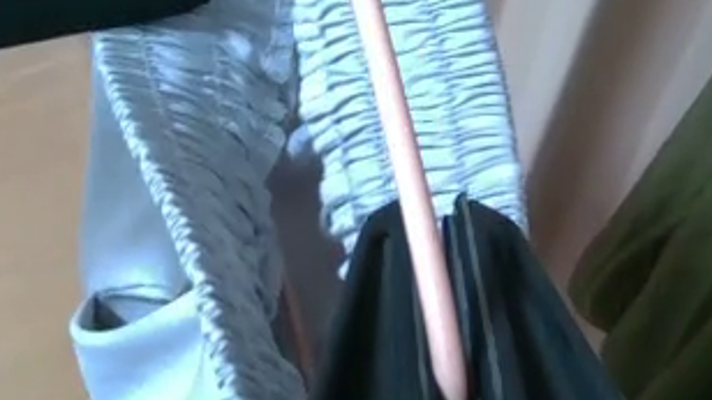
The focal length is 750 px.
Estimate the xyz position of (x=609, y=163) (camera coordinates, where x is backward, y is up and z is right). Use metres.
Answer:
(-0.718, 0.035, 0.244)

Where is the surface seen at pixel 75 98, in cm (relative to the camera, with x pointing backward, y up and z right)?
(-159.5, 20.8, -58.0)

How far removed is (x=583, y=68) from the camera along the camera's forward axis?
0.655 m

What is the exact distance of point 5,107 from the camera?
1579mm

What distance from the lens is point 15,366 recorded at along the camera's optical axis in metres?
1.183

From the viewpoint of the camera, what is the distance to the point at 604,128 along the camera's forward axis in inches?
27.28

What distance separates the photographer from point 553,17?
728mm

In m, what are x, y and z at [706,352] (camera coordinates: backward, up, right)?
(-0.391, -0.082, 0.189)

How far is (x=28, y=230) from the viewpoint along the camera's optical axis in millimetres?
1365

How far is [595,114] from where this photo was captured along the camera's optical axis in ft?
2.250

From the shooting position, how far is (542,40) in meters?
0.744

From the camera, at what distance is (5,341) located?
47.72 inches
